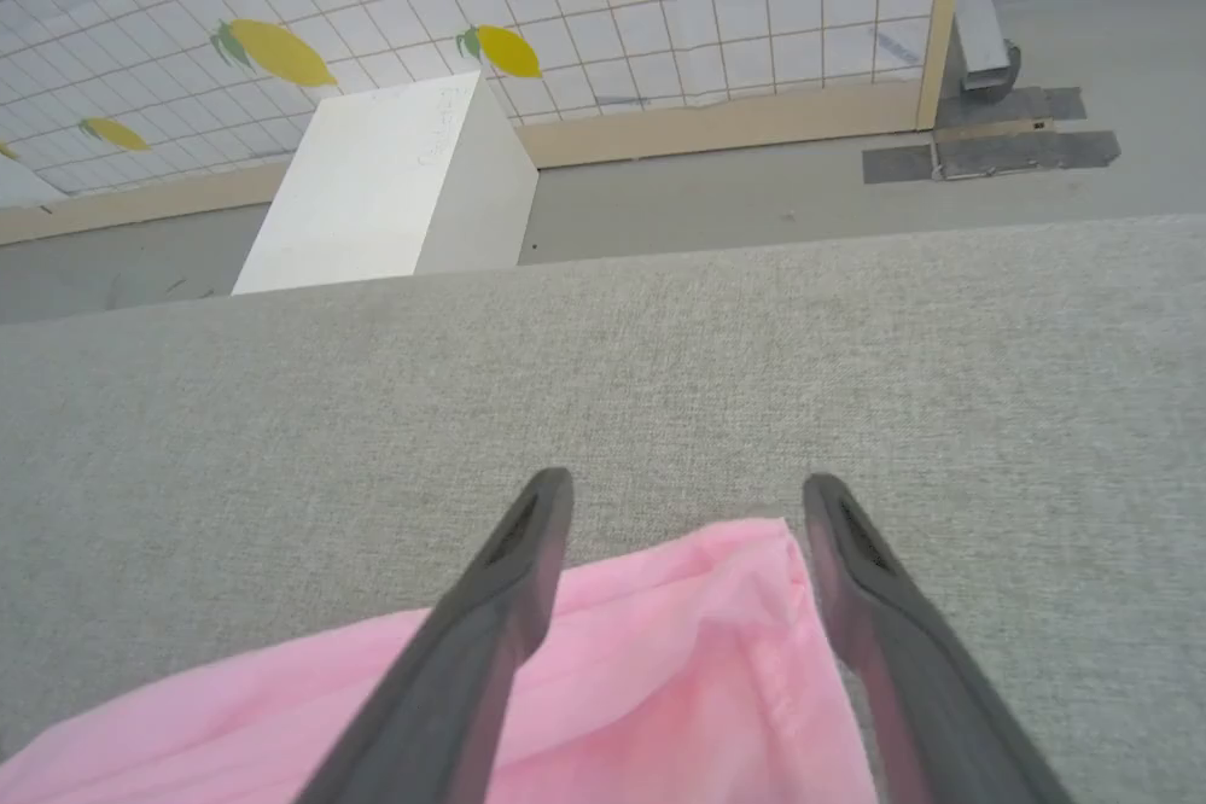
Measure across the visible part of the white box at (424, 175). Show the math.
Actual size ≈ 28.6 cm
Endpoints: (278, 190), (533, 165)
Size in pixels = √((533 - 278)² + (190 - 165)²) = 256 px
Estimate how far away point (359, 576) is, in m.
0.177
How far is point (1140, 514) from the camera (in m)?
0.141
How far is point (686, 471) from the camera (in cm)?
17.0
